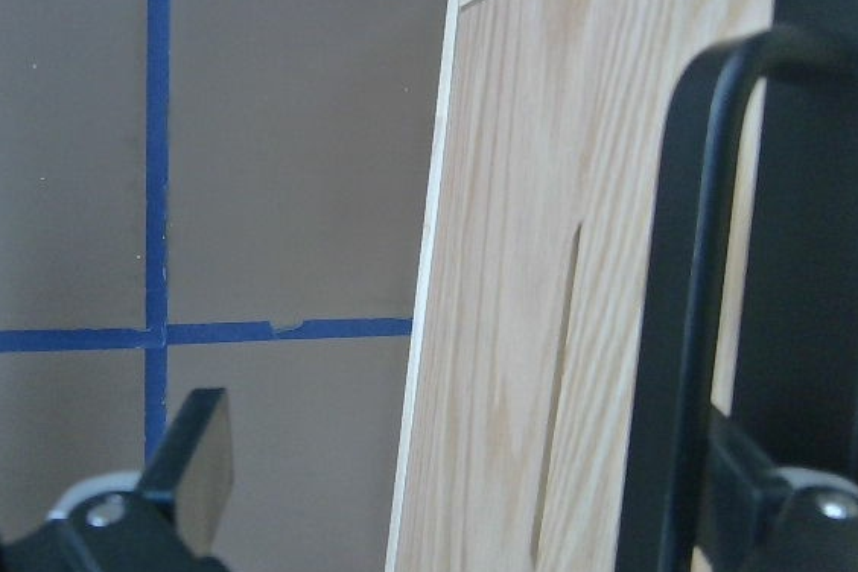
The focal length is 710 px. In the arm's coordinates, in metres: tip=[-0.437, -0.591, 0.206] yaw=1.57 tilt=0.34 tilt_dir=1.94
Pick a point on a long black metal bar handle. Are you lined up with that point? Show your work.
Long black metal bar handle: at (685, 329)
Where the gripper would land: (293, 283)
Error right in the image ≈ 0.028 m
Error up in the image ≈ 0.025 m (measured parallel to the ground, though from here the point appears below the landing spot)
Image right, in the arm's axes = (cos(yaw), sin(yaw)) = (cos(1.57), sin(1.57)) = (0.001, 1.000)
Image up, in the arm's axes = (-sin(yaw), cos(yaw)) = (-1.000, 0.001)
Move = error right * image right + error up * image up = 0.028 * (0.001, 1.000) + 0.025 * (-1.000, 0.001) = (-0.025, 0.028) m
New position = tip + move = (-0.437, -0.591) + (-0.025, 0.028) = (-0.462, -0.563) m
Distance to move = sqrt((-0.025)^2 + 0.028^2) = 0.038 m
Lined up (within 0.02 m)? 0.038 >= 0.02, so no
